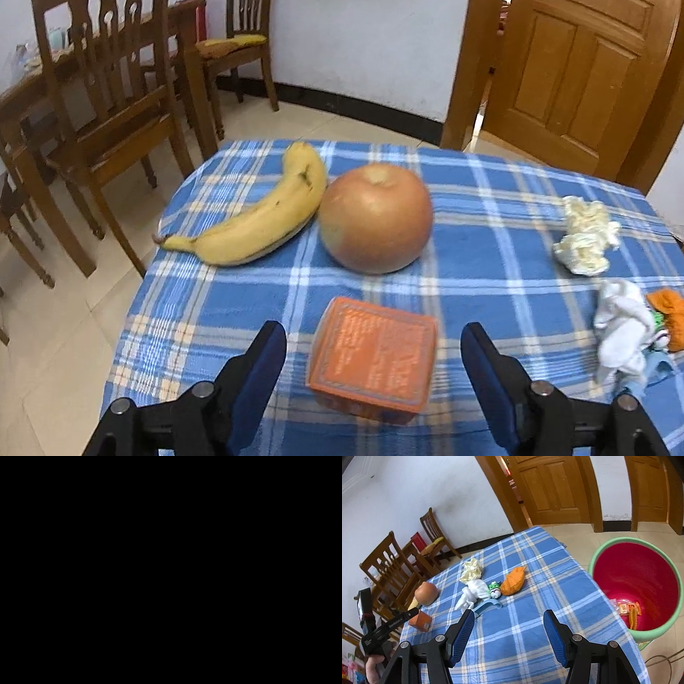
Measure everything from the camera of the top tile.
How wide does the orange carton located at (373, 362) measure?
My estimate is 5.1 centimetres.
Which sits further from the lens, the orange carton located at (373, 362) or the tablecloth located at (482, 235)?
Looks like the tablecloth.
